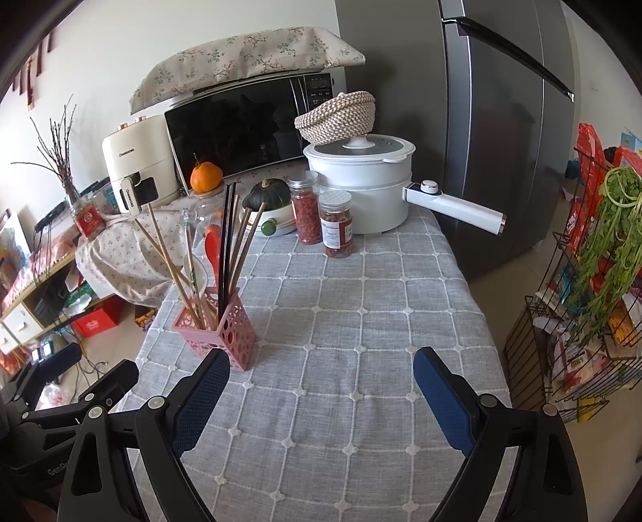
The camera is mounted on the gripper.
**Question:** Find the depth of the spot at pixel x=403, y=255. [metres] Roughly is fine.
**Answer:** I'd say 0.46 metres.

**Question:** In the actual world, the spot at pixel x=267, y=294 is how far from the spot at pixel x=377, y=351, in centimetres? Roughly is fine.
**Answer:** approx 21 centimetres

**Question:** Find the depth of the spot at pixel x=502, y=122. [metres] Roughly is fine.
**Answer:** Roughly 0.39 metres.

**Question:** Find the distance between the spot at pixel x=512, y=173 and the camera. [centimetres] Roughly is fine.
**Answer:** Roughly 51 centimetres from the viewpoint.

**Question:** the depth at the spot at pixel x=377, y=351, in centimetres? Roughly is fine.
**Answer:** About 33 centimetres.

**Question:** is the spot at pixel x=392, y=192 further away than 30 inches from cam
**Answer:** Nope.

